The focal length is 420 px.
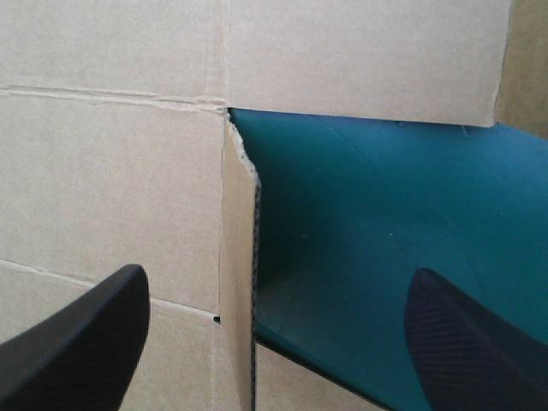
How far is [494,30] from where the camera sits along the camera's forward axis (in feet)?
0.464

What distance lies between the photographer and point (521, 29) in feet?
0.456

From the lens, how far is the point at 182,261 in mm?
206

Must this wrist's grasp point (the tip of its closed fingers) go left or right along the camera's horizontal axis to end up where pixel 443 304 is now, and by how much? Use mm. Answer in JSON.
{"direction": "right", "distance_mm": 38}

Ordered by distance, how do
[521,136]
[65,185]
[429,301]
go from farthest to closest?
[65,185] → [521,136] → [429,301]

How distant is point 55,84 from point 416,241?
0.608ft

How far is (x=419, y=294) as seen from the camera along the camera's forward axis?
0.112 metres

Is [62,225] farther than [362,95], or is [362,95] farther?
[62,225]

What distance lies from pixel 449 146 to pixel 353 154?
0.035 metres

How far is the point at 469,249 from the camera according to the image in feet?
0.523

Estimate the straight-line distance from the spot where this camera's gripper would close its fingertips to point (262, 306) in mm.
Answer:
79

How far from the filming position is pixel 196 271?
20.5 cm

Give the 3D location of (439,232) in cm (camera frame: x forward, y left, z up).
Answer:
(16.2, -6.3, -1.8)

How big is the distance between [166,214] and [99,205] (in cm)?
4.0

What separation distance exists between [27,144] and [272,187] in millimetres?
140

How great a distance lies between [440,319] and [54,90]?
0.203 m

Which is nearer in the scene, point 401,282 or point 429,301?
point 429,301

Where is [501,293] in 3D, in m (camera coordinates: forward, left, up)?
(0.159, -0.085, -0.040)

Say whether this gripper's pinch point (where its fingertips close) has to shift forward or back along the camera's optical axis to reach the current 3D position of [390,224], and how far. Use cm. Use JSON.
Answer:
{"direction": "forward", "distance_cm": 4.5}

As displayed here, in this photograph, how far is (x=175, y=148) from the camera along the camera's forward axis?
0.195 m

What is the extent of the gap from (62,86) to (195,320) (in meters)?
0.133

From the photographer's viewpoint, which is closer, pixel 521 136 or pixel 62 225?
pixel 521 136

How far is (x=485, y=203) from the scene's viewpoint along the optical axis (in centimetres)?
15.4

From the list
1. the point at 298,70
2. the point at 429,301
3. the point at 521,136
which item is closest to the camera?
the point at 429,301

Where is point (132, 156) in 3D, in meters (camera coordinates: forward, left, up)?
(0.204, 0.068, 0.014)

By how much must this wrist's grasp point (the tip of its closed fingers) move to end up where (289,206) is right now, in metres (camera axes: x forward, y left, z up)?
(0.059, -0.006, 0.023)

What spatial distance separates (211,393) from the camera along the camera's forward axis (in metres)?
0.217
